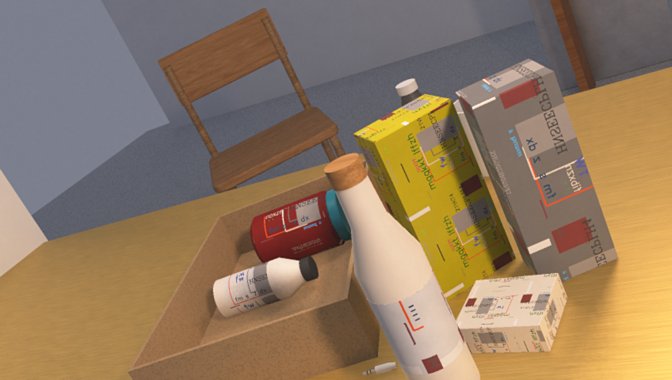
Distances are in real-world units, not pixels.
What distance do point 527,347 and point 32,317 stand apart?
39.68 inches

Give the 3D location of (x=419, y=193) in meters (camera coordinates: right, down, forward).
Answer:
(0.084, 0.004, 0.705)

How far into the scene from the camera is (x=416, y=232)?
0.713 metres

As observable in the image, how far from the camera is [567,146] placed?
0.637m

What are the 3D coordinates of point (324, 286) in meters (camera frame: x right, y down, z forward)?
(-0.015, 0.123, 0.891)

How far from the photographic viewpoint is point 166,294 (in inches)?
43.69

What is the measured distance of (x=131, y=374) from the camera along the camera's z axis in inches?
29.54

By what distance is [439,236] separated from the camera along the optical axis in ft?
2.370

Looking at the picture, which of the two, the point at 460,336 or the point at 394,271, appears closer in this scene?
the point at 394,271

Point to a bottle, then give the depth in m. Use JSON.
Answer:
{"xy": [399, 282], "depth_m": 0.551}

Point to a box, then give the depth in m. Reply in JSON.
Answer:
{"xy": [538, 170], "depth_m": 0.643}

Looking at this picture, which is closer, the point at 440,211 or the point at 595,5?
the point at 440,211

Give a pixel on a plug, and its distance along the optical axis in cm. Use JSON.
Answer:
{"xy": [382, 368], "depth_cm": 67.6}

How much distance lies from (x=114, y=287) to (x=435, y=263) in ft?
2.381

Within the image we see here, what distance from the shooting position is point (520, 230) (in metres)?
0.667

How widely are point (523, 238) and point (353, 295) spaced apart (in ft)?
0.579

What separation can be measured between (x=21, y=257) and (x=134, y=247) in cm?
49.5

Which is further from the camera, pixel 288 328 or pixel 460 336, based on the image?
pixel 288 328

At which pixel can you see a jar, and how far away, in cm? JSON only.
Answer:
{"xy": [300, 228], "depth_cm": 94.3}

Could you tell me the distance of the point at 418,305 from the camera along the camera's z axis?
0.561m

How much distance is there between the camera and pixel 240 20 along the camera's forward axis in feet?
7.977
